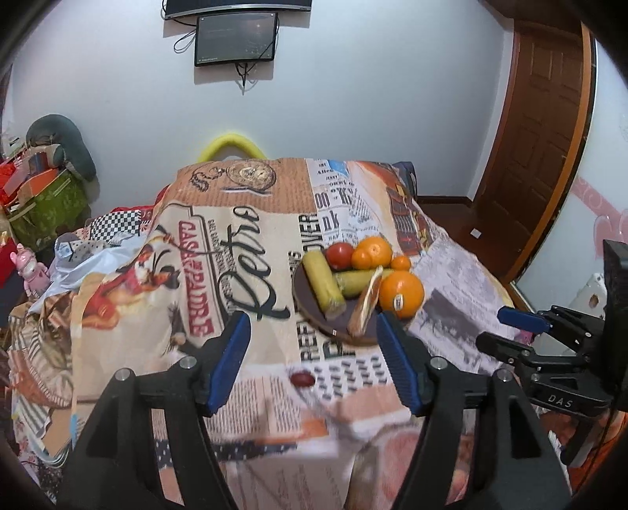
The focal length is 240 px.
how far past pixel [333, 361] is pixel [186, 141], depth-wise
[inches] 31.8 inches
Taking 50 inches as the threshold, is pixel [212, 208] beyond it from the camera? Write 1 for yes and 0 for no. 0
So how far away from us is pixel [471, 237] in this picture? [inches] 63.2 inches
